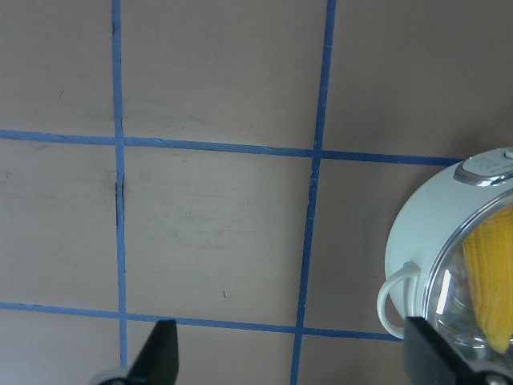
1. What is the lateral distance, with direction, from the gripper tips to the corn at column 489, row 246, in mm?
Right 216 millimeters
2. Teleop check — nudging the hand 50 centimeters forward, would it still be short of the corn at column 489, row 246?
Nope
